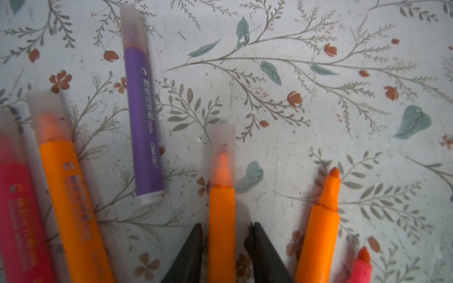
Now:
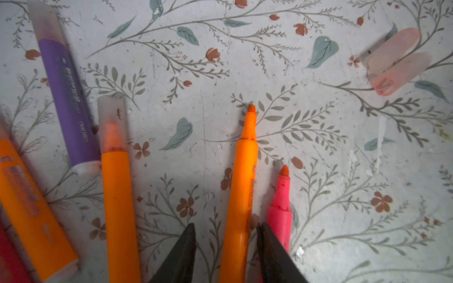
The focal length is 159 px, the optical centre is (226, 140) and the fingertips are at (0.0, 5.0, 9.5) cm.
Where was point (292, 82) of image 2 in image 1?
[377, 149]
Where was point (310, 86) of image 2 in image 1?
[396, 158]
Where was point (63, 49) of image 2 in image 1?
[145, 59]
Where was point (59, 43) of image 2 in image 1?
[142, 53]
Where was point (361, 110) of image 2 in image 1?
[451, 200]
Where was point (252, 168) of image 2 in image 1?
[332, 245]
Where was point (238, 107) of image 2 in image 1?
[315, 163]
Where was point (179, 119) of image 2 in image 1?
[250, 161]
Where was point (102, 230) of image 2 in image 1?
[149, 269]
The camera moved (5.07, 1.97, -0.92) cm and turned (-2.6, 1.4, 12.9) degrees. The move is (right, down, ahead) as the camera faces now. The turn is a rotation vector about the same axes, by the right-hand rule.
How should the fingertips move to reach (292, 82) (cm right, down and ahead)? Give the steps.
Same point in image 1: (377, 149)
Lens distortion: small
Corrected for the turn = (377, 149) rotated by (2.6, -1.4, -12.9) degrees = (368, 109)
Shift in x = 368 - 292 = 76 px
Pixels from centre = 368 - 226 = 142 px
Depth = (focal length * move right - pixels from centre * move ahead) / shift = (159 * 5.07 - 142 * (-0.92)) / 76 = (806.13 - (-130.64)) / 76 = 936.77 / 76 = 12.3 cm
Right of the camera ~ 5.1 cm
Down from the camera ~ -4.3 cm
Offset = (right, down, depth) - fingertips = (5.1, -4.3, 12.3) - (0.0, 5.0, 9.5) = (5.1, -9.3, 2.8) cm
Would closing now pinch that exact spot? no
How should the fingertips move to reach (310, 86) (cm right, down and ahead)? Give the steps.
Same point in image 1: (396, 158)
Lens distortion: small
Corrected for the turn = (396, 158) rotated by (2.6, -1.4, -12.9) degrees = (387, 113)
Shift in x = 387 - 310 = 77 px
Pixels from centre = 387 - 226 = 161 px
Depth = (focal length * move right - pixels from centre * move ahead) / shift = (159 * 5.07 - 161 * (-0.92)) / 77 = (806.13 - (-148.12)) / 77 = 954.25 / 77 = 12.4 cm
Right of the camera ~ 6.5 cm
Down from the camera ~ -4.0 cm
Offset = (right, down, depth) - fingertips = (6.5, -4.0, 12.4) - (0.0, 5.0, 9.5) = (6.5, -9.0, 2.9) cm
Would closing now pinch that exact spot? no
